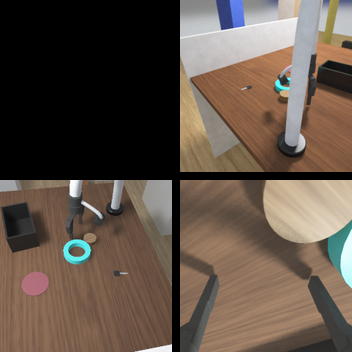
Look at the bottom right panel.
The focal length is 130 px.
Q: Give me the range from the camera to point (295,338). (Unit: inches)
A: 9.1 inches.
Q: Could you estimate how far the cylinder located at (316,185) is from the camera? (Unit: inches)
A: 2.9 inches.
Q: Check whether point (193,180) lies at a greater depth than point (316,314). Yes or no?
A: No.
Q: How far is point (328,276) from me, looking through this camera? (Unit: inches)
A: 5.8 inches.
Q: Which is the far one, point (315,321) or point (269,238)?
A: Point (315,321).
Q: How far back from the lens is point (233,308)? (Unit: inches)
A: 7.0 inches.
